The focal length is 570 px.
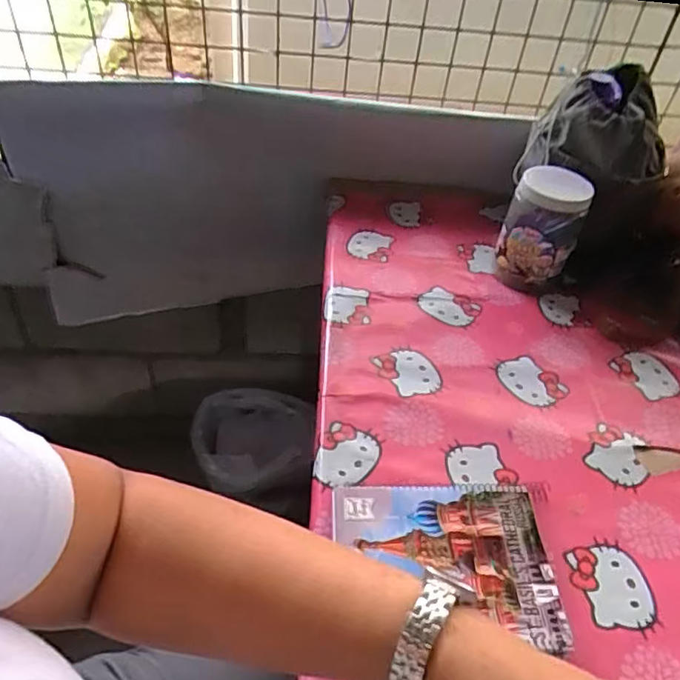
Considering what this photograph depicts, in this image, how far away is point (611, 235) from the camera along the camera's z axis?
2.628ft

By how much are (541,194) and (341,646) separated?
2.204 ft

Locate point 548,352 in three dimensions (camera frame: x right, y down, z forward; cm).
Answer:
(27.9, 1.6, 76.2)

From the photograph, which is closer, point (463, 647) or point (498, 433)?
point (463, 647)

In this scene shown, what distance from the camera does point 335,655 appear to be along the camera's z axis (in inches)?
10.53

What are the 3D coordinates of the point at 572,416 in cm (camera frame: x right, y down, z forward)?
(27.8, 9.2, 68.0)

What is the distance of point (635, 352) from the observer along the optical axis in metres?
0.77

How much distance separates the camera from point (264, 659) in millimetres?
288

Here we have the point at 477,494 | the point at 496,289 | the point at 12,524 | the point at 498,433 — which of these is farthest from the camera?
the point at 496,289

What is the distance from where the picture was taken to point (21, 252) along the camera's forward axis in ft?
3.20

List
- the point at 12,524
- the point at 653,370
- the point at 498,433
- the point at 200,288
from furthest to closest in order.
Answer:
the point at 200,288, the point at 653,370, the point at 498,433, the point at 12,524

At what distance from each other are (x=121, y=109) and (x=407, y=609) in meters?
0.92

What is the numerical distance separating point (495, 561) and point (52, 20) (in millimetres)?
893

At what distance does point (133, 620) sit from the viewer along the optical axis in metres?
0.30

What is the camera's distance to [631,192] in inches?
30.43

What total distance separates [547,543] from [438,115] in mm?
700

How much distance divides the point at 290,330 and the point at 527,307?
545 mm

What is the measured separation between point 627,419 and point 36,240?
0.95 m

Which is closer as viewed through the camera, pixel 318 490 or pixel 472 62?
pixel 318 490

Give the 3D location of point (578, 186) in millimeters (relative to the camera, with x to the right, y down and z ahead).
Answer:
(320, -206, 764)

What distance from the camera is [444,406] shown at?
68.1 centimetres

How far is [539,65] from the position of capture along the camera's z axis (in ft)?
3.07
